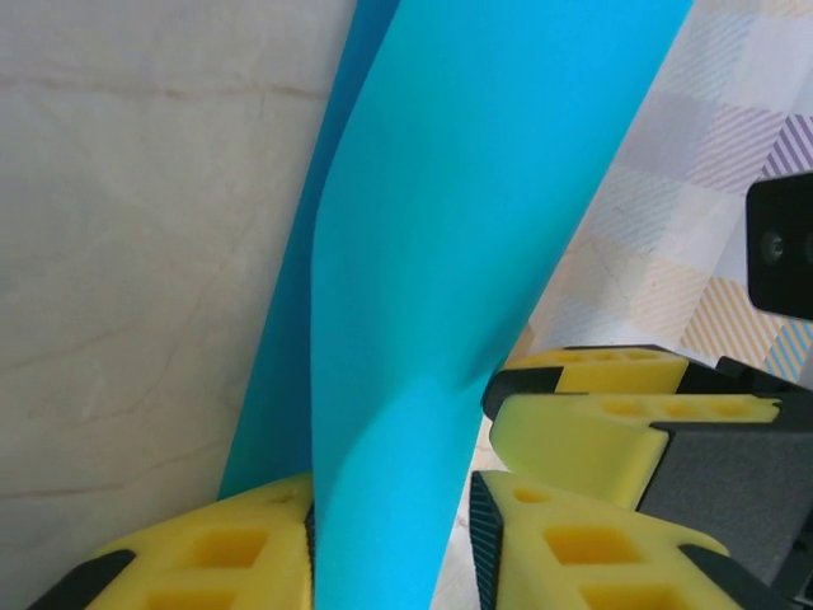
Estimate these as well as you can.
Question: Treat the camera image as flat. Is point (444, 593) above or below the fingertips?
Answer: below

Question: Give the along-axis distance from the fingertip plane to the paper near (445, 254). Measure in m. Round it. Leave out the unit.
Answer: 0.03

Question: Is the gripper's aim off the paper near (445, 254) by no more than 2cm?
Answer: no

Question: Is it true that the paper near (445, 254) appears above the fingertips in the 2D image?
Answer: yes

